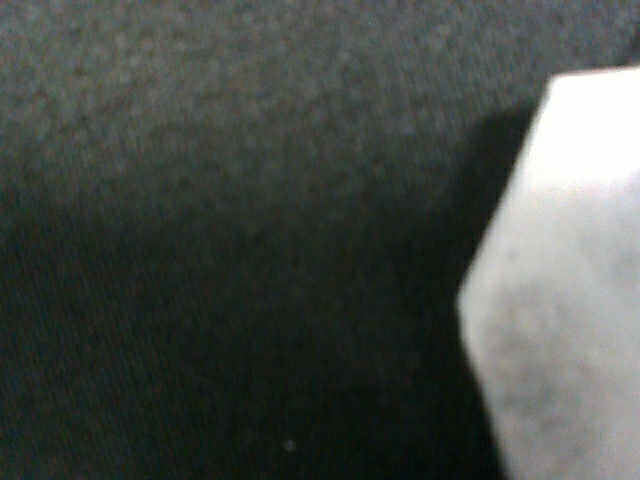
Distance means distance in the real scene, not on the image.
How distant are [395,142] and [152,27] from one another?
0.069 ft

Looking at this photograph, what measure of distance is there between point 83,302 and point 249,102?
21 mm

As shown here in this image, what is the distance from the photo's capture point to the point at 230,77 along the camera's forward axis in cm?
4.8

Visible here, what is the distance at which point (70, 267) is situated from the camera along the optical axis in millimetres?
48

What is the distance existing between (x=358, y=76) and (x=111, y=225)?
0.075 feet

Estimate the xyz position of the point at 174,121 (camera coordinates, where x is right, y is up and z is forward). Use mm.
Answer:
(-12, 9, 48)

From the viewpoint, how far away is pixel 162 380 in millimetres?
48

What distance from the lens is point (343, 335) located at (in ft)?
0.158

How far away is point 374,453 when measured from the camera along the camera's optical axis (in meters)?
0.048

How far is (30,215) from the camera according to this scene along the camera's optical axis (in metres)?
0.048

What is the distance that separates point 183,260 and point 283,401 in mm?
14

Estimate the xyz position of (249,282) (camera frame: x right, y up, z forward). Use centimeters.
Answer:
(-0.6, -0.3, 4.8)

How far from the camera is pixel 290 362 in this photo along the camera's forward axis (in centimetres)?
4.8

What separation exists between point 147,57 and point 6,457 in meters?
0.034

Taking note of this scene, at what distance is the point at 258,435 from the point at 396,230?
20 mm

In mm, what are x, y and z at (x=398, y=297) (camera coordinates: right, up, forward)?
(6, -5, 48)

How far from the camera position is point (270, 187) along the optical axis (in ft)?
0.158

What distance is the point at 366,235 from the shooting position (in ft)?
0.158
